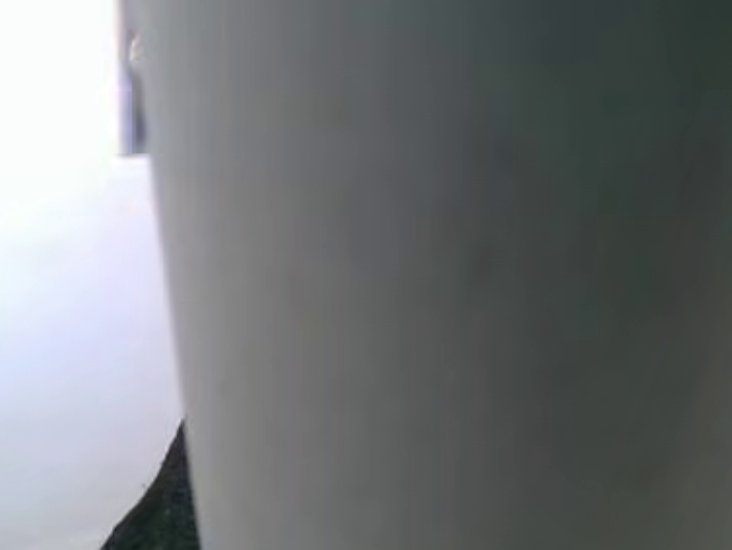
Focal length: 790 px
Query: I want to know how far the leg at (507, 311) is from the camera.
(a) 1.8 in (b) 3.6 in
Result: a
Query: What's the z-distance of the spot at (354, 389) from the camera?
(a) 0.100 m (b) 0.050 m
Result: b
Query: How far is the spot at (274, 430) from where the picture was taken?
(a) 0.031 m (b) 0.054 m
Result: b
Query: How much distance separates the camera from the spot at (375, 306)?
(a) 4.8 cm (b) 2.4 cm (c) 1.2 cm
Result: a
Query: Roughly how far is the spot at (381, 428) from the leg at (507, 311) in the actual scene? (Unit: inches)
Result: 0.5 in
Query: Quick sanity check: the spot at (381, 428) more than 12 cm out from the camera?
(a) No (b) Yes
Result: a
